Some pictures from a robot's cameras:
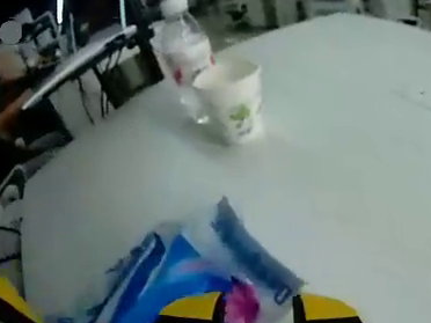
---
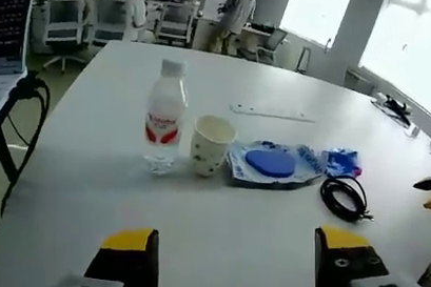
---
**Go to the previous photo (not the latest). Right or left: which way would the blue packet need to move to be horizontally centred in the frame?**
Right.

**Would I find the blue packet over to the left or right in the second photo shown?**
Right.

